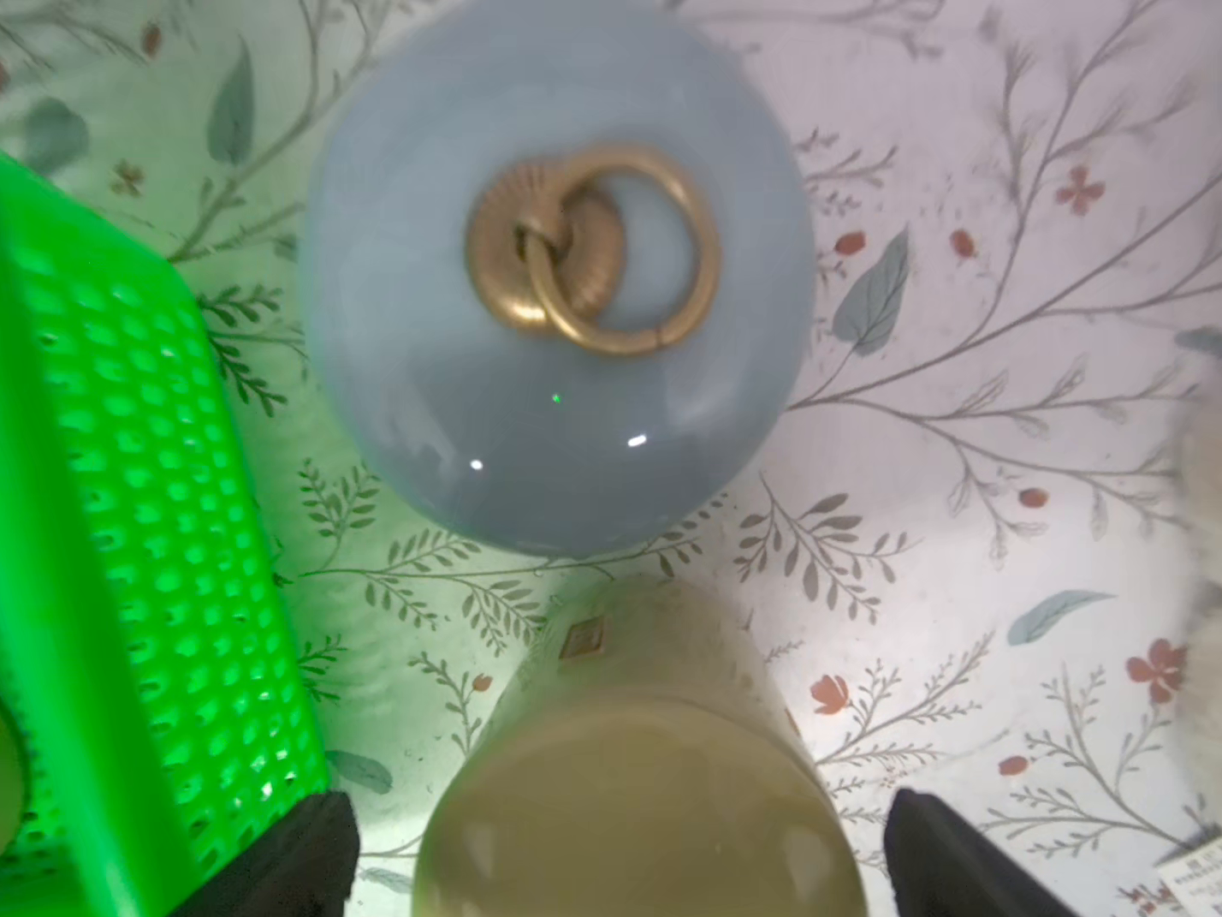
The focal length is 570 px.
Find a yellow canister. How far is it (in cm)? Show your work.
Pixel: (641, 854)
Opposite edges: (439, 801), (832, 801)
Size in pixels = 832 - 439 = 393 px
Actual size ≈ 6.4 cm
Distance from the camera = focal length * actual size / size in pixels = 570 * 6.4 / 393 = 9.3 cm
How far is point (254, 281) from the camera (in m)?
0.176
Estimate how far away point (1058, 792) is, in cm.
17.9
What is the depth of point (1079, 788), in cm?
17.9
